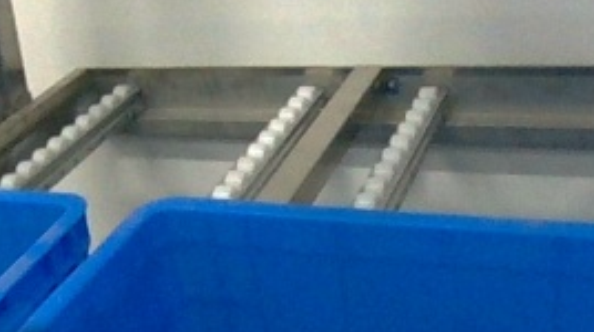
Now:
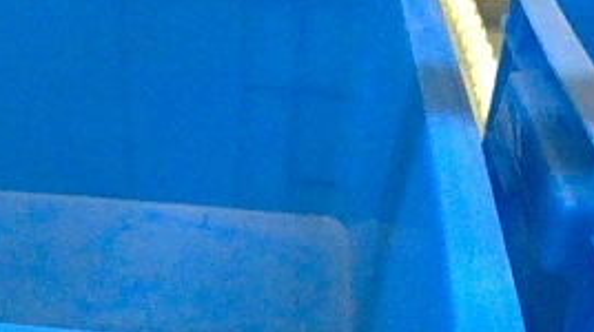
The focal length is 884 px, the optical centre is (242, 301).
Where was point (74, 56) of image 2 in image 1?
[512, 322]
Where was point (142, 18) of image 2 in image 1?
[577, 298]
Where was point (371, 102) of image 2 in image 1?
out of view
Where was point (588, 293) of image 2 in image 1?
out of view
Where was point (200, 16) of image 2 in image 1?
out of view
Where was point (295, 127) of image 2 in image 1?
out of view
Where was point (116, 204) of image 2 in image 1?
out of view
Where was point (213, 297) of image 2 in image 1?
out of view
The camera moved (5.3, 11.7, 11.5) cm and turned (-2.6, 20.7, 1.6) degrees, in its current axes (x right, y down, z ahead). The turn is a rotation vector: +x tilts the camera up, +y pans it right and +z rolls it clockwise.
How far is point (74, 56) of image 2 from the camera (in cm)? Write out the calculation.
In image 1: (512, 322)
Lens distortion: small
Without the rotation = (512, 322) rotated by (2.6, -20.7, -1.6) degrees = (184, 279)
Disparity in y = 279 - 56 = 223 px
Pixels from centre = 279 - 301 = -22 px
Depth = (focal length · move down - pixels from centre · move ahead) / disparity = (884 · 11.7 - (-22) · 11.5) / 223 = (10342.8 - (-253)) / 223 = 10595.8 / 223 = 47.5 cm
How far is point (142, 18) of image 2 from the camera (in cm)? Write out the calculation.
In image 1: (577, 298)
Lens distortion: small
Without the rotation = (577, 298) rotated by (2.6, -20.7, -1.6) degrees = (242, 254)
Disparity in y = 254 - 18 = 236 px
Pixels from centre = 254 - 301 = -47 px
Depth = (focal length · move down - pixels from centre · move ahead) / disparity = (884 · 11.7 - (-47) · 11.5) / 236 = (10342.8 - (-540.5)) / 236 = 10883.3 / 236 = 46.1 cm
